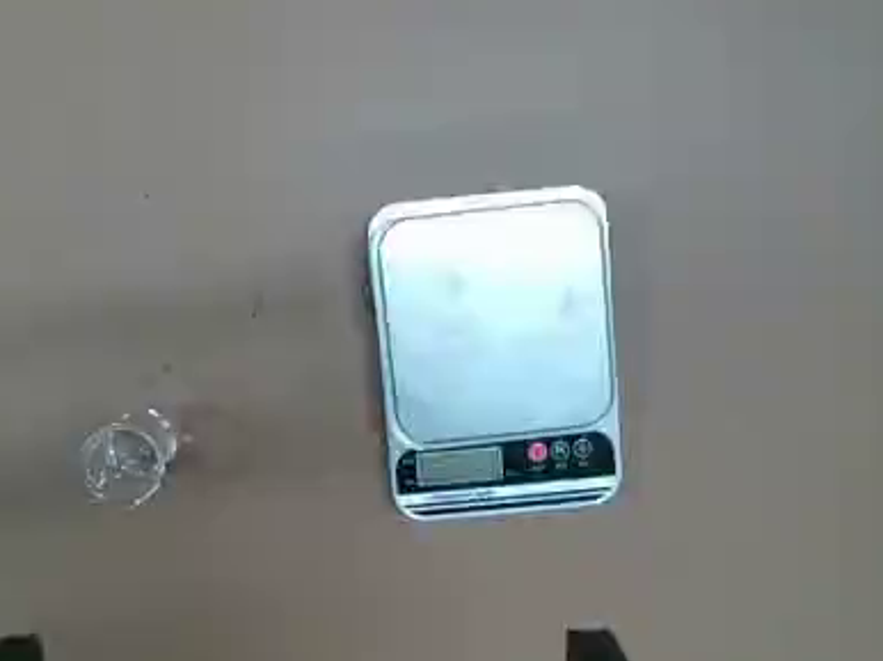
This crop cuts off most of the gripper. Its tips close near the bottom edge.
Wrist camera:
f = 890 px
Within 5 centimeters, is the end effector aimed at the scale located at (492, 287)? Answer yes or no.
no
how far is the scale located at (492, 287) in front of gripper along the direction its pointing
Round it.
Along where the gripper points, the separation between its tips and the scale located at (492, 287) is 0.38 meters.
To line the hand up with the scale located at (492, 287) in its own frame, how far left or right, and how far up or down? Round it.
The alignment correction needed for the scale located at (492, 287) in the gripper's frame is 0.09 meters right and 0.03 meters up.
